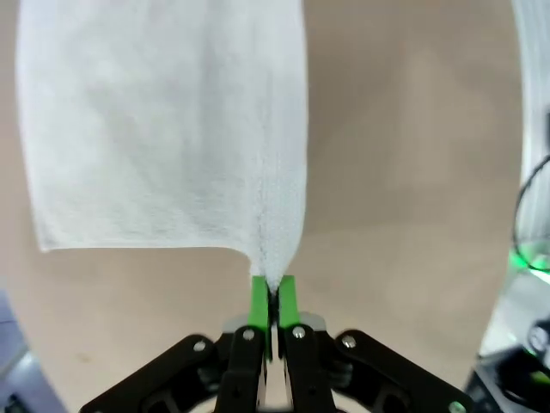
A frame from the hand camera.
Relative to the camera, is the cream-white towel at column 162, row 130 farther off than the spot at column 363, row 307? nope
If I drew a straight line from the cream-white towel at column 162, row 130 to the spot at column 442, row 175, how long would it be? ~23.6 cm
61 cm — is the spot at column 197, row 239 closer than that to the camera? yep
